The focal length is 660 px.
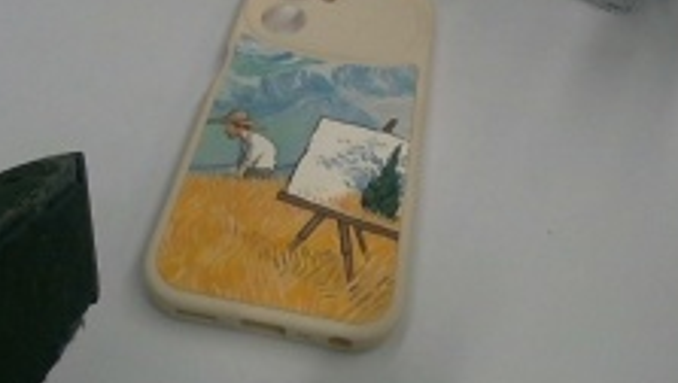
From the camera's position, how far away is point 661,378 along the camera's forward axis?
0.21 metres

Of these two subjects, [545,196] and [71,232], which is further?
[545,196]

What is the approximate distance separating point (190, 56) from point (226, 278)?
10.9 cm

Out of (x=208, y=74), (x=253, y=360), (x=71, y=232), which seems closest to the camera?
(x=71, y=232)

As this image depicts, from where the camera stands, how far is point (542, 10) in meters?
0.31

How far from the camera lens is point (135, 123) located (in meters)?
0.25

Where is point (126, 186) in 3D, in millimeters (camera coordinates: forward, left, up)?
(234, 75, 2)

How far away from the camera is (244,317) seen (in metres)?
0.20

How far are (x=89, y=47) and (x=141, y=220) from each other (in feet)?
0.29

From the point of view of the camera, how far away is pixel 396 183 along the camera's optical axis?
0.23 metres

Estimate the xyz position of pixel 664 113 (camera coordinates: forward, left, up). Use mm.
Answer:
(281, -140, 34)

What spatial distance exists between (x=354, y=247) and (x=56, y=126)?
12.2 cm

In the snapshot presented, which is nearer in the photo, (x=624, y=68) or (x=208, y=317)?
(x=208, y=317)

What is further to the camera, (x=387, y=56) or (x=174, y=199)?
(x=387, y=56)

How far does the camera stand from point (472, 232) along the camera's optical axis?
23.8 cm

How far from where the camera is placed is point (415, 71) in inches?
10.41

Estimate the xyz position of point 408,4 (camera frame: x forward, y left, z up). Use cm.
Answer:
(28.9, -3.1, 8.4)

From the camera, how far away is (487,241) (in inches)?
9.29

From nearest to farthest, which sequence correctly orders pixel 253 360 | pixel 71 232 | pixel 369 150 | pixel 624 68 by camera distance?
pixel 71 232
pixel 253 360
pixel 369 150
pixel 624 68

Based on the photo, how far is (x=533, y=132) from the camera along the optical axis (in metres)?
0.27

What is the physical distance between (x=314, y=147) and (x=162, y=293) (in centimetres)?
7.3

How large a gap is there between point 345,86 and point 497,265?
88 mm

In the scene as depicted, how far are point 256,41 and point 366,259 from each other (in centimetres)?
10.7
